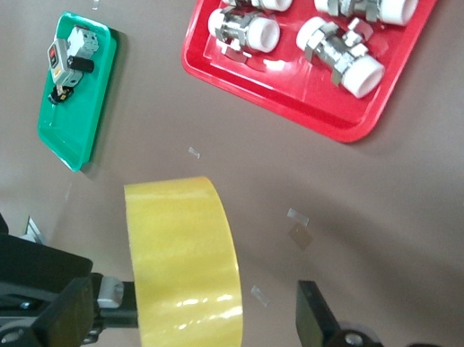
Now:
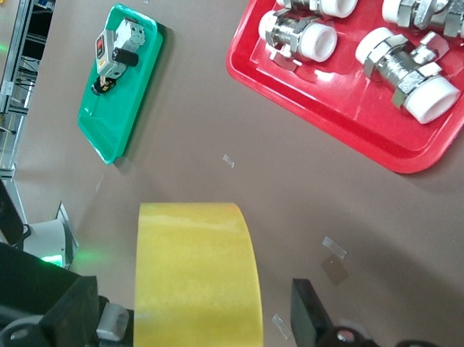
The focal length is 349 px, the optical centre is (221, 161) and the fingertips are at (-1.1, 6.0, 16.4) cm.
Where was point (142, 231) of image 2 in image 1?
[130, 206]
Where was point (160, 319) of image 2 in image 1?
[156, 274]
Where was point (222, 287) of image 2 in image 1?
[202, 239]
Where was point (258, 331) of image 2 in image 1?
[234, 274]
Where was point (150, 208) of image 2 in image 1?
[134, 187]
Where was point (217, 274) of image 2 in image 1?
[199, 229]
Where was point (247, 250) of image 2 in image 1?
[219, 210]
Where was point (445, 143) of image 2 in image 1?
[378, 112]
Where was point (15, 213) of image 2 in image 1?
[0, 217]
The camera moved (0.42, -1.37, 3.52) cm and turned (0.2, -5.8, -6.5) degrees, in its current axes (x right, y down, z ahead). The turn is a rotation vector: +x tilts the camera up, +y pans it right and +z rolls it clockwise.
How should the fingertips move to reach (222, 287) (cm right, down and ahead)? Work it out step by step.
In image 1: (202, 239)
Lens distortion: small
Without the rotation = (202, 239) rotated by (-0.2, 5.8, 6.5) degrees = (229, 239)
Parallax in y = 239 - 287 = -48 px
Pixels from centre = 239 - 161 = 78 px
Depth = (focal length · move down - pixels from centre · move ahead) / parallax = (349 · (-1.37) - 78 · 3.52) / (-48) = (-478.13 - 274.56) / (-48) = -752.69 / (-48) = 15.7 cm
Right of the camera = (x - centre x) · depth / focal length = (222 - 221) · 15.7 / 349 = 0.0 cm
Down from the camera = (y - centre y) · depth / focal length = (287 - 161) · 15.7 / 349 = 5.7 cm
From the fingertips = (right, down, depth) - fingertips = (0.0, 5.7, 15.7) - (-1.1, 6.0, 16.4) = (1.1, -0.3, -0.7) cm
Between the fingers? yes
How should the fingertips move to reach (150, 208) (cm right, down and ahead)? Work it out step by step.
In image 1: (134, 187)
Lens distortion: small
Without the rotation = (134, 187) rotated by (-0.2, 5.8, 6.5) degrees = (168, 180)
Parallax in y = 180 - 208 = -28 px
Pixels from centre = 180 - 161 = 19 px
Depth = (focal length · move down - pixels from centre · move ahead) / parallax = (349 · (-1.37) - 19 · 3.52) / (-28) = (-478.13 - 66.88) / (-28) = -545.01 / (-28) = 19.5 cm
Right of the camera = (x - centre x) · depth / focal length = (150 - 221) · 19.5 / 349 = -4.0 cm
Down from the camera = (y - centre y) · depth / focal length = (208 - 161) · 19.5 / 349 = 2.6 cm
From the fingertips = (right, down, depth) - fingertips = (-4.0, 2.6, 19.5) - (-1.1, 6.0, 16.4) = (-2.9, -3.4, 3.1) cm
Between the fingers? no
